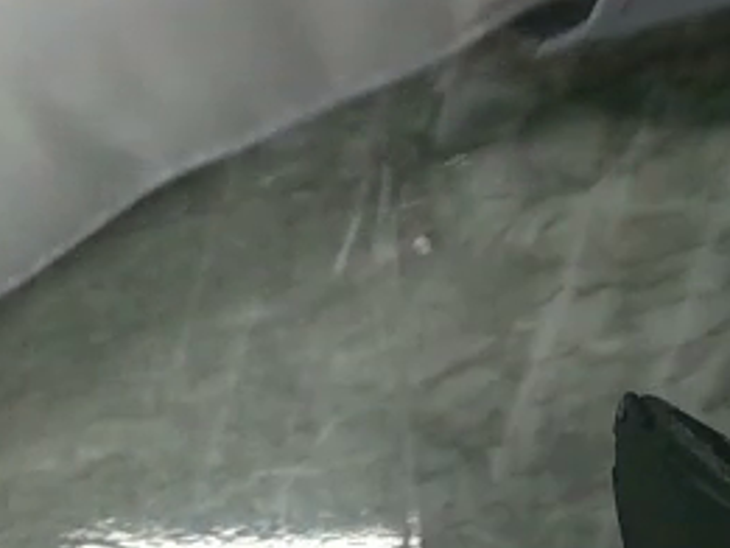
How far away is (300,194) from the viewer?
277 millimetres

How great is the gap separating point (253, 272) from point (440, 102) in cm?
6.4

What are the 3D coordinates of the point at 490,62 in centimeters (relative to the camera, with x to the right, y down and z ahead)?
(3.0, -5.1, 26.7)

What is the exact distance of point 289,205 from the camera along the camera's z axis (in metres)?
0.28

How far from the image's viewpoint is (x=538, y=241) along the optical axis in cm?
26.6

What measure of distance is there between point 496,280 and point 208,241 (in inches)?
2.93

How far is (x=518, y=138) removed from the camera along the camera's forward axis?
0.872 ft

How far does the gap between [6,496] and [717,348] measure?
189 mm

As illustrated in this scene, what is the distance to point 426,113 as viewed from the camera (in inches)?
10.64

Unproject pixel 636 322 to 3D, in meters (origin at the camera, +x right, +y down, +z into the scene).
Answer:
(0.064, 0.012, 0.262)

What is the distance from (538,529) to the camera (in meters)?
0.27

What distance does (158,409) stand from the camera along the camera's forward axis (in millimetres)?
286

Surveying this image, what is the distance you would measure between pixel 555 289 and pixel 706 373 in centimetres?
4.0

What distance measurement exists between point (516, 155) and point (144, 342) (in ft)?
0.35

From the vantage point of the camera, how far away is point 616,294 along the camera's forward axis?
26.3cm

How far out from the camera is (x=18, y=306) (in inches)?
11.54

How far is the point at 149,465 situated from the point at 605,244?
130mm

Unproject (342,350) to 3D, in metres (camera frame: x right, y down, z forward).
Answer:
(-0.006, 0.019, 0.276)
